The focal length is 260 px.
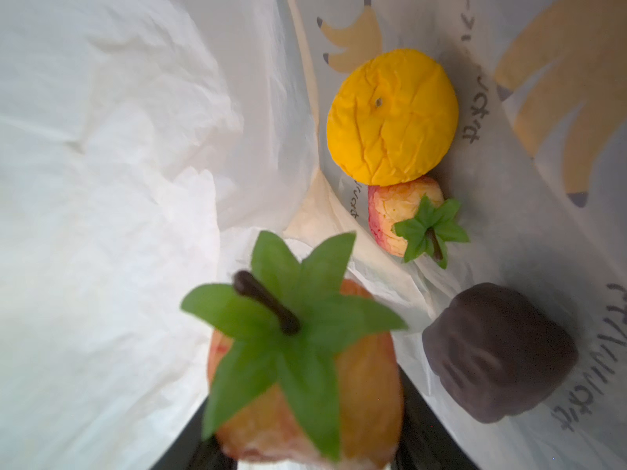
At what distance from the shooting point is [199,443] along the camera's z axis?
7.0 cm

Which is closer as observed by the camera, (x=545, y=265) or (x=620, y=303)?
(x=620, y=303)

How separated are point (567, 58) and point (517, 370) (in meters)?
0.12

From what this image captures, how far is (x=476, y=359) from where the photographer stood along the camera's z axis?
0.404 ft

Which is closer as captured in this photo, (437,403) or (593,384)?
(593,384)

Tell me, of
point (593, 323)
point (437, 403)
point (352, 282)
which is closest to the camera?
point (352, 282)

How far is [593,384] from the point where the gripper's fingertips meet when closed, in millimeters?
130

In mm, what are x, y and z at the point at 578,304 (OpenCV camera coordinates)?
(114, 28, 116)

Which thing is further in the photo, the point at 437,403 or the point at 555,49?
the point at 437,403

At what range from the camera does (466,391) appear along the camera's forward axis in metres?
0.13

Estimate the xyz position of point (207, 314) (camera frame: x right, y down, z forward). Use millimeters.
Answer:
(-30, 21, 74)

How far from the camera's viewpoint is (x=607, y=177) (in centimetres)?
9.3

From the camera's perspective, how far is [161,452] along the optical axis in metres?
0.06

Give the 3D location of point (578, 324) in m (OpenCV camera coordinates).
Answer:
(0.116, 0.036, 0.118)

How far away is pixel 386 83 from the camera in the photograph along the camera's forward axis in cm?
12.5

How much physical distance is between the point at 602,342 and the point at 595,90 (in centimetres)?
9.4

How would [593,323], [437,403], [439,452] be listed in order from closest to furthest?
[439,452]
[593,323]
[437,403]

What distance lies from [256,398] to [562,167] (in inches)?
5.26

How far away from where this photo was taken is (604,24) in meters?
0.08

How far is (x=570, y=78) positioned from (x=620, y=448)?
147mm

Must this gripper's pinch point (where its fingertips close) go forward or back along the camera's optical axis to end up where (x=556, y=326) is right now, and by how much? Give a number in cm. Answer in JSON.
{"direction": "forward", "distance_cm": 2.8}

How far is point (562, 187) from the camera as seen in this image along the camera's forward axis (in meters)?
0.11

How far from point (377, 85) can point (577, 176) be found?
8.7 centimetres

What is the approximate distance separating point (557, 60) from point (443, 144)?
0.04 meters

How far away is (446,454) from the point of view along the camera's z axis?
0.210 feet

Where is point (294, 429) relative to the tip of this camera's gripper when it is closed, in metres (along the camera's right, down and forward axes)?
(-0.002, -0.004, -0.031)

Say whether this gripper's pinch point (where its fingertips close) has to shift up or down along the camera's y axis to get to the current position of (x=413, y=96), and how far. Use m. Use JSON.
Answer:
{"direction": "up", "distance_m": 0.108}
